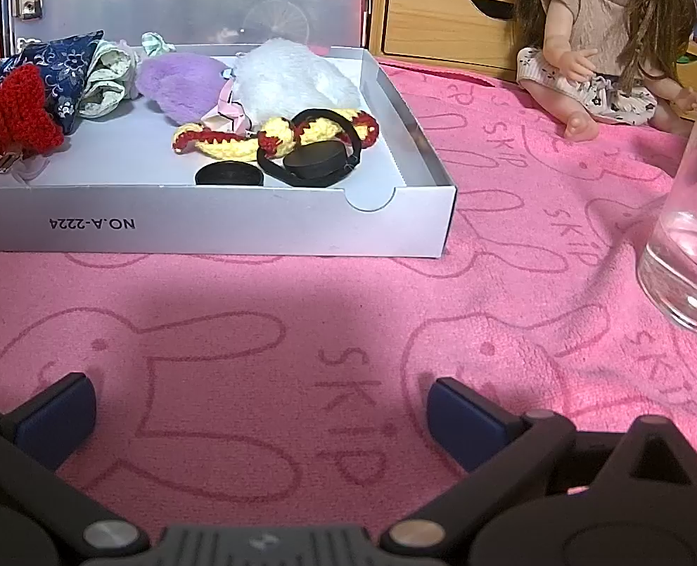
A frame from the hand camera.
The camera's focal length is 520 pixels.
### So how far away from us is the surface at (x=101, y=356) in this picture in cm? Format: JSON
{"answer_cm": 16.1}

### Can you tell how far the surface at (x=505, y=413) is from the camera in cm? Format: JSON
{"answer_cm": 11.2}

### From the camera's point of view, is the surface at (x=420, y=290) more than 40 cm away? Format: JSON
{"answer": false}

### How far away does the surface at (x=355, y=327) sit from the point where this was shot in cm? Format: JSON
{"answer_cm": 18.9}

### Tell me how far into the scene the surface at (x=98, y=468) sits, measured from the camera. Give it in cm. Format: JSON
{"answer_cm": 13.0}

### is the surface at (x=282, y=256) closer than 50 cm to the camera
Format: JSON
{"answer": true}

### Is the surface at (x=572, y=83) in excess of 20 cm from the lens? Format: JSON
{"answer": true}

